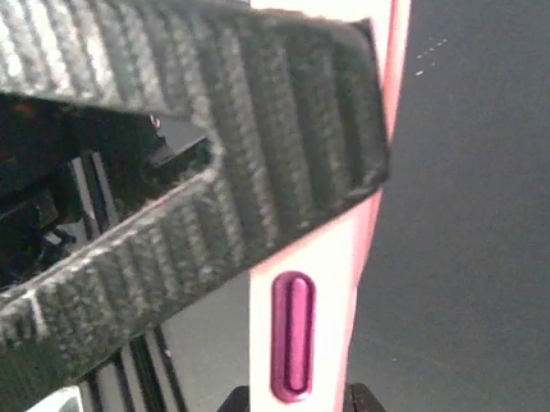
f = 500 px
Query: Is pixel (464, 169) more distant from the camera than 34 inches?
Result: nope
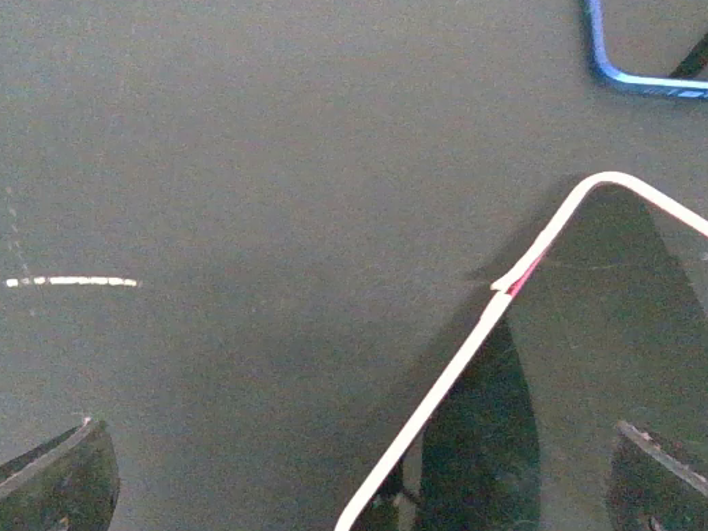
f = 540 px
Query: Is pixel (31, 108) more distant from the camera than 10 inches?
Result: nope
